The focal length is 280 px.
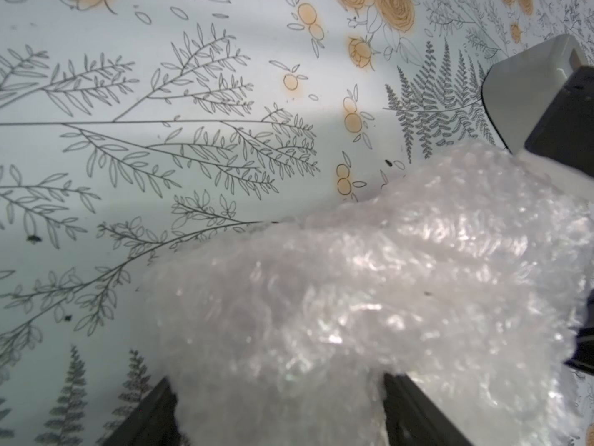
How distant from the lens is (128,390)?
0.314ft

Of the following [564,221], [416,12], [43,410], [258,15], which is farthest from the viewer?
[416,12]

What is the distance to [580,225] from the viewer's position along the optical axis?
0.11m

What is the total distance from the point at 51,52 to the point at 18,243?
6.3cm

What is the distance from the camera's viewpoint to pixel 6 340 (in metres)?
0.08

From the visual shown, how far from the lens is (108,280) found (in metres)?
0.10

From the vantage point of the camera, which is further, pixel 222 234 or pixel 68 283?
pixel 222 234

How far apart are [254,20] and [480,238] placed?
134mm

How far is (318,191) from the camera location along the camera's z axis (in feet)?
0.48

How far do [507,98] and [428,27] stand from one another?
0.08 metres

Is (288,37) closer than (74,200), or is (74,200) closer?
(74,200)

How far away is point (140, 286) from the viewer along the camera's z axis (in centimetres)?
10.0

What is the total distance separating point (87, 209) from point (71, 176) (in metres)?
0.01

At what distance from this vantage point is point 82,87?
9.7 cm

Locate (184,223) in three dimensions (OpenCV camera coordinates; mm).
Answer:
(-46, 0, 111)

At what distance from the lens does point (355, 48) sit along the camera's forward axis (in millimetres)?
170

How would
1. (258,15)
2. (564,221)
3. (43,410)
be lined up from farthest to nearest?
(258,15)
(564,221)
(43,410)

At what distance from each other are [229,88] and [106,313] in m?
0.10

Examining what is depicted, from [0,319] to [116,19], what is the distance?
0.11 meters

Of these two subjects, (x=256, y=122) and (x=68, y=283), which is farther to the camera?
(x=256, y=122)

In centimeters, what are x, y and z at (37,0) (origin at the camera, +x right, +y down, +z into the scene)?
(-9.1, -7.3, 9.2)

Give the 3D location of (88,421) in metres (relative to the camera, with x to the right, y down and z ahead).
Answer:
(-0.069, 0.061, 0.089)

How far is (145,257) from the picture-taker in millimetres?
102
